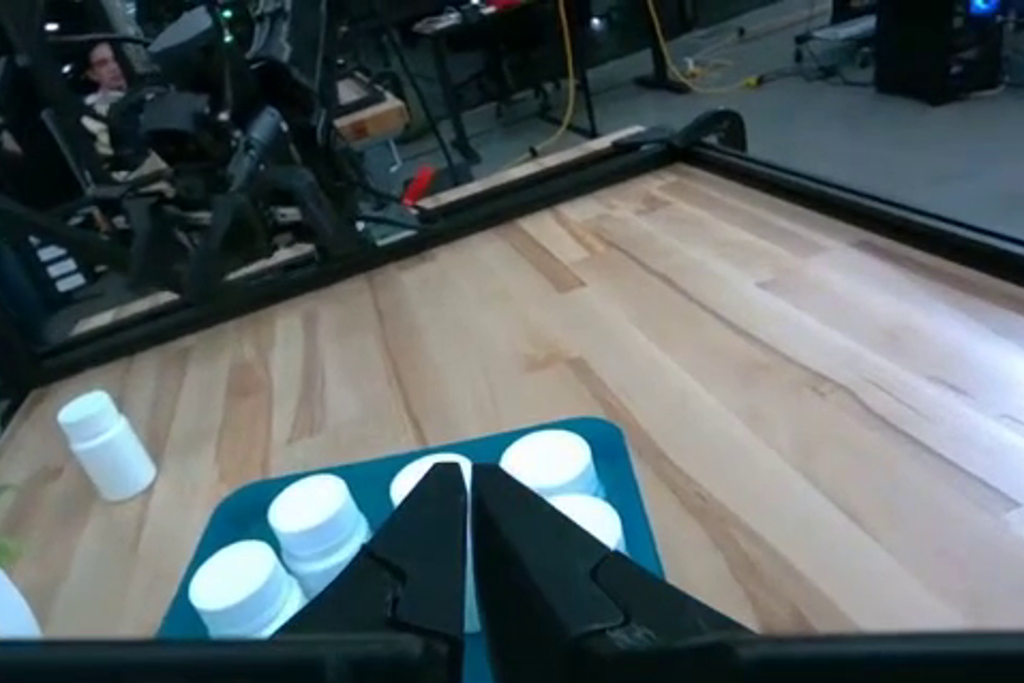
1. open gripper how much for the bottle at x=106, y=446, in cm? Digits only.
3.8
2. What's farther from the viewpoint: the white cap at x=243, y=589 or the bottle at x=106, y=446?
bottle
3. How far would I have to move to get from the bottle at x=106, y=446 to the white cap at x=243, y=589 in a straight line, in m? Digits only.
0.250
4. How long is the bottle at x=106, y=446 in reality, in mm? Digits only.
74
